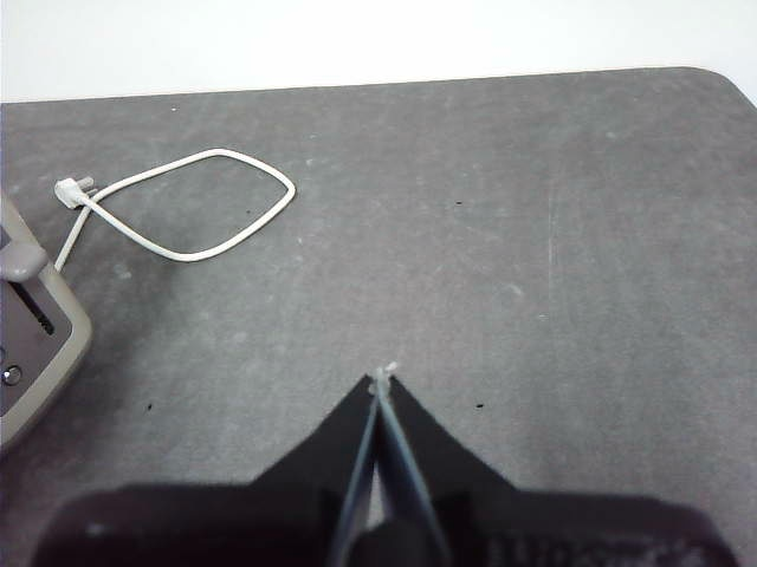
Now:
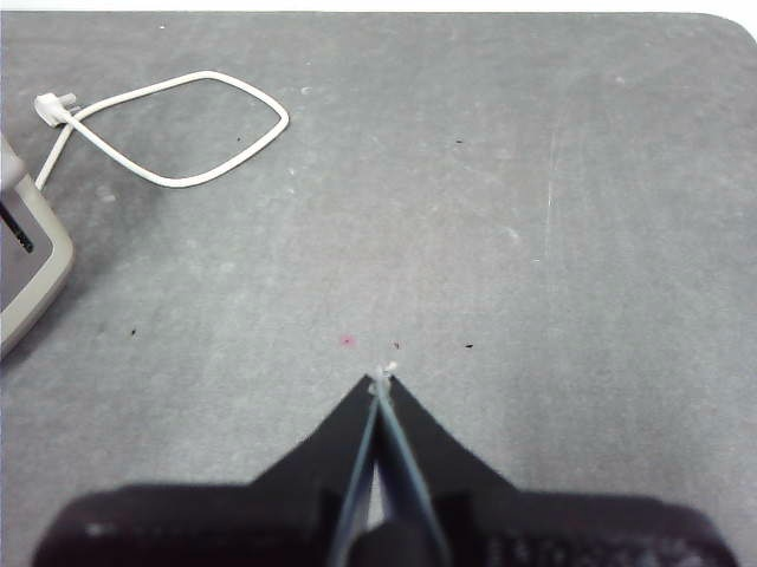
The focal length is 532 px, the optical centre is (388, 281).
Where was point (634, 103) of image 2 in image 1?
[626, 156]
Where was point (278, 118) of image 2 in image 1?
[285, 190]
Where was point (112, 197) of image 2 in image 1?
[129, 274]
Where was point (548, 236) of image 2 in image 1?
[551, 291]
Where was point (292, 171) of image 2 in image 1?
[300, 240]
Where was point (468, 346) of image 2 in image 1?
[479, 406]
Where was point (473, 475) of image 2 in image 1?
on the gripper
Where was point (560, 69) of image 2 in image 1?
[552, 128]
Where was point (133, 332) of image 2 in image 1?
[149, 407]
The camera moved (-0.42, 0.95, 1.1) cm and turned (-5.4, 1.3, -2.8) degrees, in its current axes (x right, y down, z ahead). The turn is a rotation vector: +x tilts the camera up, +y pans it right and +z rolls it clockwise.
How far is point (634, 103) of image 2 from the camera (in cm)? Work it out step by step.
Same point in image 1: (626, 156)
Lens distortion: small
Without the rotation = (626, 156) rotated by (5.4, -1.3, 2.8) degrees = (625, 115)
Parallax in y = 115 - 103 = 12 px
Pixels from centre = 115 - 281 = -166 px
Depth = (focal length * move down - pixels from centre * move ahead) / parallax = (532 * 0.95 - (-166) * 1.1) / 12 = (505.4 - (-182.6)) / 12 = 688 / 12 = 57.3 cm
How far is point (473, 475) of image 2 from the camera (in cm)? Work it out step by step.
Same point in image 1: it moves with the camera, so can't triangulate
Depth: about 8.4 cm
